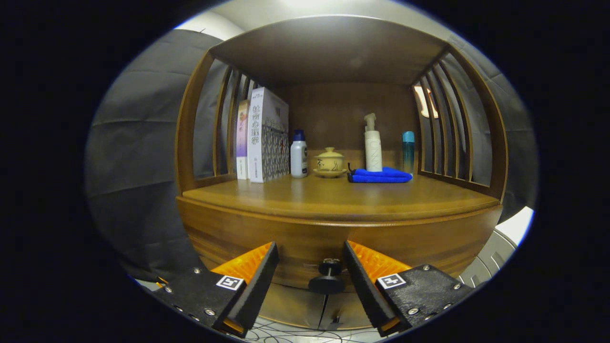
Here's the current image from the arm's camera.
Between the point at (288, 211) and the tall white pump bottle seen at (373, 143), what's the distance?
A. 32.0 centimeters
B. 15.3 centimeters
A. 32.0 centimeters

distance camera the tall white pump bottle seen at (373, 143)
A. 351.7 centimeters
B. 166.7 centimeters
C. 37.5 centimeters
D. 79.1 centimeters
C. 37.5 centimeters

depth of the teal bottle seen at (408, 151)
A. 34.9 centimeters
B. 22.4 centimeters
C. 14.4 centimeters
A. 34.9 centimeters

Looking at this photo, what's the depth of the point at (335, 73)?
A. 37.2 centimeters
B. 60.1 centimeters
A. 37.2 centimeters

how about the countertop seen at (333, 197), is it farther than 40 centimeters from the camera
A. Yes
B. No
B. No

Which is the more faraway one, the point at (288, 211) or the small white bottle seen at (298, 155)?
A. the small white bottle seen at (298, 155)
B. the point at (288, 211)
A. the small white bottle seen at (298, 155)

